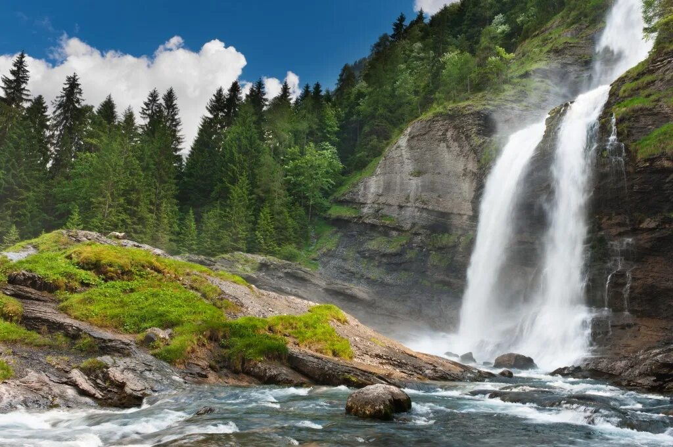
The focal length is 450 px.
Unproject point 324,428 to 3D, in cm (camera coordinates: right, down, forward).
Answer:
(-24, 410, 889)

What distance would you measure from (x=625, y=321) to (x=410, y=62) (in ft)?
179

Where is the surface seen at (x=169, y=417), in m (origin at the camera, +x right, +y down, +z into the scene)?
(-3.49, 4.05, 9.30)

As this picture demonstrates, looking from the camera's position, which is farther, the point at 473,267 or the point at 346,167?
the point at 346,167

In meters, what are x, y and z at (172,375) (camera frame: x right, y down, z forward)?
(-4.51, 4.18, 12.26)

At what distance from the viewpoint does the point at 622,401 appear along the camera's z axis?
13.6 meters

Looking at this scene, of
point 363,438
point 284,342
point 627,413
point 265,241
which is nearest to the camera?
point 363,438

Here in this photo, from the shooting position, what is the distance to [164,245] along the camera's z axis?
45281mm

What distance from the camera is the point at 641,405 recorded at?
13.2 metres

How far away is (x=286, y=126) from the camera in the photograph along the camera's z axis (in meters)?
62.2

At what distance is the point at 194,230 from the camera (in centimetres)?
4644

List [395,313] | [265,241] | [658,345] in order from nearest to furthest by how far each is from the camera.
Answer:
[658,345], [395,313], [265,241]

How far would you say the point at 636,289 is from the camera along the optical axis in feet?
84.1

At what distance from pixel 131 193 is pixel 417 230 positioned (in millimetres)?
29241

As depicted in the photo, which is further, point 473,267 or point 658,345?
point 473,267

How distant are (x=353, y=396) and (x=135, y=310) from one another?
8.71 metres

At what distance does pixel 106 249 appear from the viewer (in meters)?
18.6

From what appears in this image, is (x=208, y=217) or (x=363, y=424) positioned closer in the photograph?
(x=363, y=424)

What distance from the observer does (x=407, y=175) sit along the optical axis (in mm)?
45875

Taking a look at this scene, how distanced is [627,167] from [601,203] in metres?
2.64

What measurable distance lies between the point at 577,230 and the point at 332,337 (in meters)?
21.2

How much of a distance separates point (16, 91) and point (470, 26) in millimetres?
65528

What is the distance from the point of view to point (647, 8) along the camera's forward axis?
35.7m
